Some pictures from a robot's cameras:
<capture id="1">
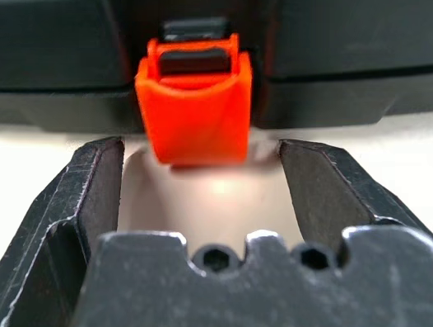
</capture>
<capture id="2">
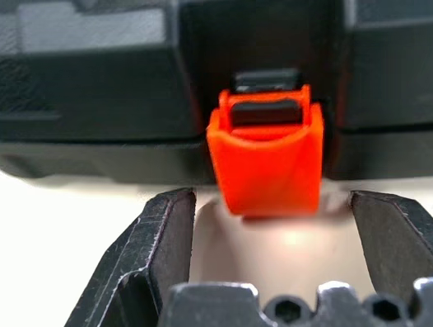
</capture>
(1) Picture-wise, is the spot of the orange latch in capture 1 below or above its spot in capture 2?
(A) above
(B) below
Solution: A
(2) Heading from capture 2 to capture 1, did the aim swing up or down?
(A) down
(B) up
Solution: A
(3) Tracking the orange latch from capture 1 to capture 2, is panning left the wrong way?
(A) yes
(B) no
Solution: A
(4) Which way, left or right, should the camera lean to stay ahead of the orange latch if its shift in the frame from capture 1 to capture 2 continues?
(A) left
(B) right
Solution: B
